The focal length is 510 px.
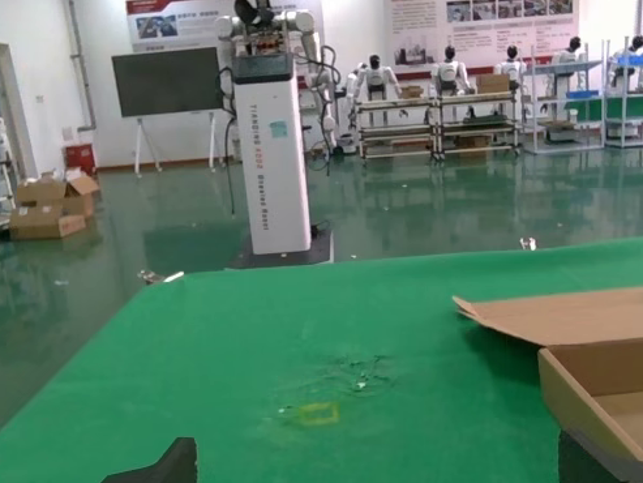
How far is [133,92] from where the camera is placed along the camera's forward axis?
6.478m

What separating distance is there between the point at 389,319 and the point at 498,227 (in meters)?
3.002

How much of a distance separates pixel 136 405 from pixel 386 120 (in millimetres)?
5724

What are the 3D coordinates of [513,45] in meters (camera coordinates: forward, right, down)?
(6.390, 2.456, -2.516)

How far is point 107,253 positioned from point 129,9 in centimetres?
420.9

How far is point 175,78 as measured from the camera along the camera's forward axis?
640.7cm

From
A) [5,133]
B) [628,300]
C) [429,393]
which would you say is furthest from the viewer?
[5,133]

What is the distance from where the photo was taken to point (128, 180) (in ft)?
20.090

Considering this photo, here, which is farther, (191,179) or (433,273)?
(191,179)

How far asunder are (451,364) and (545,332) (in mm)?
115

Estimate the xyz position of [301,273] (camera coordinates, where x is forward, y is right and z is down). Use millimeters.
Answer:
(892, -34, 55)

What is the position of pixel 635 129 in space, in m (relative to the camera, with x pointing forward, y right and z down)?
(5.710, 3.621, -1.284)

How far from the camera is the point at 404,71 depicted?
656.1 cm

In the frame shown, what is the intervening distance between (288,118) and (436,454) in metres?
2.525

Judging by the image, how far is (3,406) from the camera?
7.082 ft

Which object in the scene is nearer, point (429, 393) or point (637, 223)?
point (429, 393)

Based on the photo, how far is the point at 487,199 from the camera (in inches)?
162.75

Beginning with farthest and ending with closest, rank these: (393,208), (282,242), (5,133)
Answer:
(5,133), (393,208), (282,242)

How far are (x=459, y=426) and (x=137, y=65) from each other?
6822 mm

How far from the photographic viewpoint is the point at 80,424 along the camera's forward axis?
1.788 feet

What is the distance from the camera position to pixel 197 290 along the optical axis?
0.861m

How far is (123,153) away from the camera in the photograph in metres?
7.121

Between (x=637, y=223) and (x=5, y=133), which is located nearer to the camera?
(x=637, y=223)
